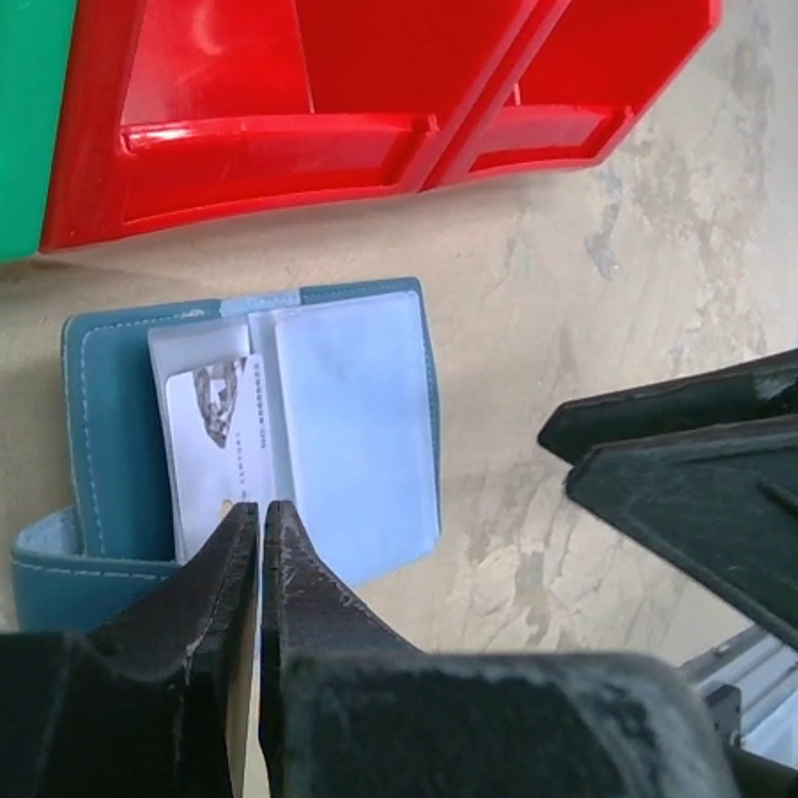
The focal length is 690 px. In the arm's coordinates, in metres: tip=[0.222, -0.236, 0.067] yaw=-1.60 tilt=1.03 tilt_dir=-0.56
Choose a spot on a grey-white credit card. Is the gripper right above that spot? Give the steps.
Grey-white credit card: at (204, 437)
Going straight down, the gripper lands at: (181, 502)
Error right in the picture ~ 0.008 m
Error up in the picture ~ 0.016 m
Picture right, in the arm's axes = (cos(yaw), sin(yaw)) = (cos(-1.60), sin(-1.60)) = (-0.029, -1.000)
Picture up, in the arm's axes = (-sin(yaw), cos(yaw)) = (1.000, -0.029)
Move = error right * picture right + error up * picture up = 0.008 * (-0.029, -1.000) + 0.016 * (1.000, -0.029) = (0.016, -0.008) m
Goal = tip + move = (0.222, -0.236) + (0.016, -0.008) = (0.238, -0.244) m
Length of the move = sqrt(0.016**2 + (-0.008)**2) = 0.018 m
Lined up (within 0.02 m)? 0.018 < 0.02, so yes
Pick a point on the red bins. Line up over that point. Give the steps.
Red bins: at (292, 98)
Going straight down, the gripper lands at: (181, 502)
Error right in the picture ~ 0.047 m
Error up in the picture ~ 0.120 m
Picture right, in the arm's axes = (cos(yaw), sin(yaw)) = (cos(-1.60), sin(-1.60)) = (-0.029, -1.000)
Picture up, in the arm's axes = (-sin(yaw), cos(yaw)) = (1.000, -0.029)
Move = error right * picture right + error up * picture up = 0.047 * (-0.029, -1.000) + 0.120 * (1.000, -0.029) = (0.119, -0.050) m
Goal = tip + move = (0.222, -0.236) + (0.119, -0.050) = (0.341, -0.286) m
Length of the move = sqrt(0.119**2 + (-0.050)**2) = 0.129 m
Lined up before moving (within 0.02 m)? 0.129 >= 0.02, so no
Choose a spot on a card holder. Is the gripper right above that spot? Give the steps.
Card holder: at (349, 430)
Going straight down, the gripper lands at: (181, 502)
Error right in the picture ~ 0.066 m
Error up in the picture ~ 0.017 m
Picture right, in the arm's axes = (cos(yaw), sin(yaw)) = (cos(-1.60), sin(-1.60)) = (-0.029, -1.000)
Picture up, in the arm's axes = (-sin(yaw), cos(yaw)) = (1.000, -0.029)
Move = error right * picture right + error up * picture up = 0.066 * (-0.029, -1.000) + 0.017 * (1.000, -0.029) = (0.015, -0.066) m
Goal = tip + move = (0.222, -0.236) + (0.015, -0.066) = (0.237, -0.302) m
Length of the move = sqrt(0.015**2 + (-0.066)**2) = 0.068 m
Lined up (within 0.02 m)? 0.068 >= 0.02, so no
